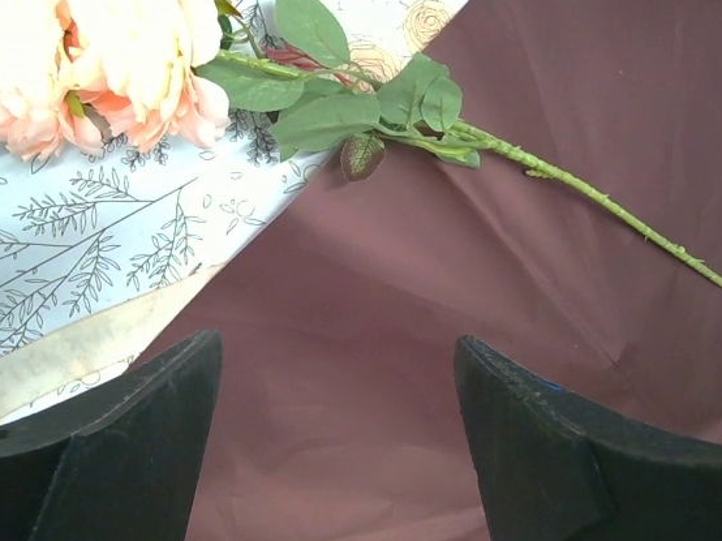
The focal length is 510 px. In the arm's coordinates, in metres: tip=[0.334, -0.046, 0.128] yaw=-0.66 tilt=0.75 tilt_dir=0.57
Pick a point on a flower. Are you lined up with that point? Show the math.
Flower: pixel (426, 16)
Going straight down, the gripper lands at: (272, 280)
Offset right in the picture ≈ 0.078 m
Offset up in the picture ≈ 0.128 m
Picture right, in the arm's axes = (cos(yaw), sin(yaw)) = (cos(-0.66), sin(-0.66)) = (0.790, -0.613)
Picture up, in the arm's axes = (-sin(yaw), cos(yaw)) = (0.613, 0.790)
Move = offset right * picture right + offset up * picture up = 0.078 * (0.790, -0.613) + 0.128 * (0.613, 0.790) = (0.140, 0.053) m
New position = tip + move = (0.334, -0.046) + (0.140, 0.053) = (0.474, 0.007) m
Length of the move = sqrt(0.140^2 + 0.053^2) = 0.150 m
Lined up (within 0.02 m)? 0.150 >= 0.02, so no
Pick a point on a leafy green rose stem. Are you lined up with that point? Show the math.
Leafy green rose stem: pixel (468, 134)
Going straight down, the gripper lands at: (272, 280)
Offset right in the picture ≈ 0.094 m
Offset up in the picture ≈ 0.070 m
Picture right, in the arm's axes = (cos(yaw), sin(yaw)) = (cos(-0.66), sin(-0.66)) = (0.790, -0.613)
Picture up, in the arm's axes = (-sin(yaw), cos(yaw)) = (0.613, 0.790)
Move = offset right * picture right + offset up * picture up = 0.094 * (0.790, -0.613) + 0.070 * (0.613, 0.790) = (0.117, -0.002) m
New position = tip + move = (0.334, -0.046) + (0.117, -0.002) = (0.451, -0.048) m
Length of the move = sqrt(0.117^2 + (-0.002)^2) = 0.117 m
Lined up (within 0.02 m)? 0.117 >= 0.02, so no
